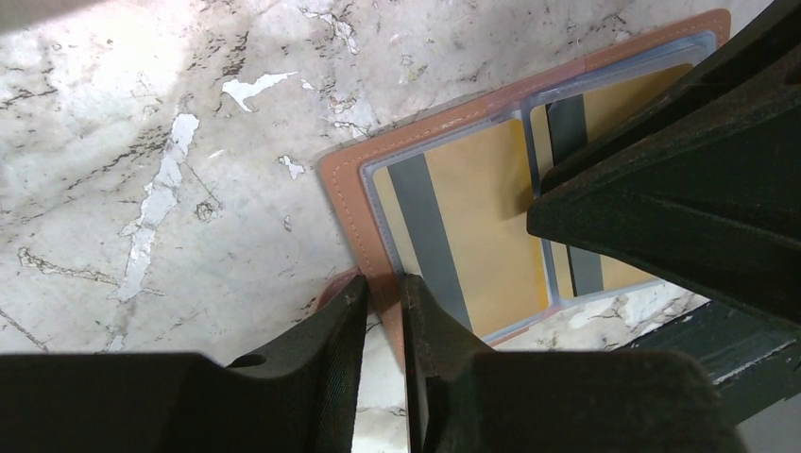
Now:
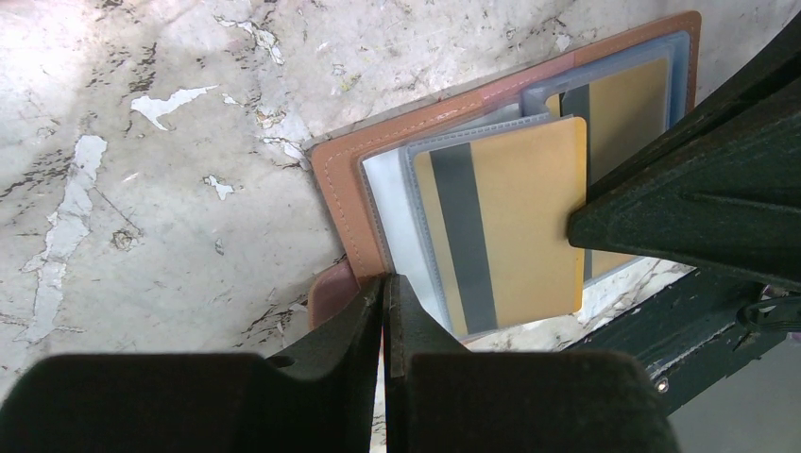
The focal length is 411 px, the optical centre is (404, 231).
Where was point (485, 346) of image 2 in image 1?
[526, 344]
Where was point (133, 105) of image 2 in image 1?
[224, 87]
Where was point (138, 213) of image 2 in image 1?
[219, 187]
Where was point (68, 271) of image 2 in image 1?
[156, 237]
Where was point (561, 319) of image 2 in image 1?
[607, 320]
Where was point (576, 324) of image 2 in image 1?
[624, 327]
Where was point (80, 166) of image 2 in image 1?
[175, 141]
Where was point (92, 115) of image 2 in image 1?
[189, 95]
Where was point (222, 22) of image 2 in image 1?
[306, 13]
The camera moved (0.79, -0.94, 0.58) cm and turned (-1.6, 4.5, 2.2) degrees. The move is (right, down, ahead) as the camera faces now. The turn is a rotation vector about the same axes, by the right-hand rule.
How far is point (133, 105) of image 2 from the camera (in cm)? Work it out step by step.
Same point in image 1: (224, 87)
Lens distortion: small
With the camera's turn undone = (224, 87) rotated by (1.6, -4.5, -2.2) degrees = (176, 76)
Parallax in x = 176 - 133 = 43 px
Pixels from centre = 176 - 404 = -228 px
Depth = (focal length · move right - pixels from centre · move ahead) / parallax = (411 · 0.79 - (-228) · 0.58) / 43 = (324.69 - (-132.24)) / 43 = 456.93 / 43 = 10.6 cm
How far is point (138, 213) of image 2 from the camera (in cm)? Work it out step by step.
Same point in image 1: (219, 187)
Lens distortion: small
With the camera's turn undone = (219, 187) rotated by (1.6, -4.5, -2.2) degrees = (176, 181)
Parallax in x = 176 - 138 = 38 px
Pixels from centre = 176 - 404 = -228 px
Depth = (focal length · move right - pixels from centre · move ahead) / parallax = (411 · 0.79 - (-228) · 0.58) / 38 = (324.69 - (-132.24)) / 38 = 456.93 / 38 = 12.0 cm
